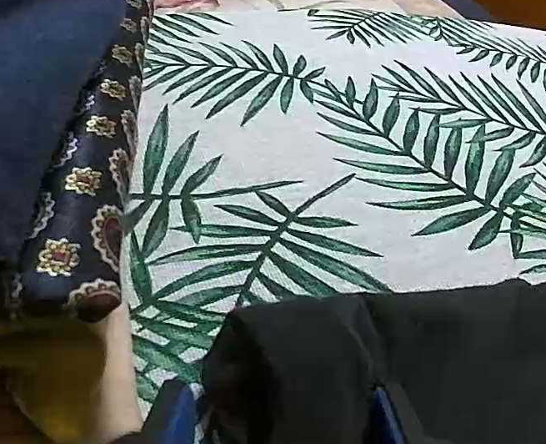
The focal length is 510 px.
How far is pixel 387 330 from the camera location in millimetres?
141

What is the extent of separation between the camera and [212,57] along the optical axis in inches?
10.21

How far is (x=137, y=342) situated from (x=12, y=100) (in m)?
0.081

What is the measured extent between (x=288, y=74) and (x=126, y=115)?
0.139 metres

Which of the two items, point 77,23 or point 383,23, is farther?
point 383,23

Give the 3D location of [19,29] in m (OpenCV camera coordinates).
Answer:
(-0.052, -0.041, 0.093)

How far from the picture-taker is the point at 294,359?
5.06 inches

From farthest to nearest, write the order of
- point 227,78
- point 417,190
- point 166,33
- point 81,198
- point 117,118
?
point 166,33 > point 227,78 > point 417,190 > point 117,118 > point 81,198

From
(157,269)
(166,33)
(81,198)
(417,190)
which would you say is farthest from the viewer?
(166,33)

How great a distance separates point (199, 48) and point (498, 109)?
16.3cm

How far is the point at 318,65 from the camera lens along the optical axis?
262 mm

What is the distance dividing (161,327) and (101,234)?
5.3cm

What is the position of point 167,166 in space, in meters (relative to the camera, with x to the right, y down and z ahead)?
(-0.041, -0.022, 0.194)

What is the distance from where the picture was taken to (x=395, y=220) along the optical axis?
0.606 ft

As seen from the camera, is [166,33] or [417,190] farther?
[166,33]

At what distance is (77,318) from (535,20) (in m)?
1.864

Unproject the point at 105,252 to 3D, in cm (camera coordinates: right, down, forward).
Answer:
(-3.3, 0.6, 9.6)

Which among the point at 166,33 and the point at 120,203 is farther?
the point at 166,33

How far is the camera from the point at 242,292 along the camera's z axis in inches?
6.14

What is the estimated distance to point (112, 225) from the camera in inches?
4.04

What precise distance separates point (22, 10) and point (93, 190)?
0.047 m

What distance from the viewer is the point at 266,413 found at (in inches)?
4.87

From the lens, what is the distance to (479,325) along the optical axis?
0.493 ft
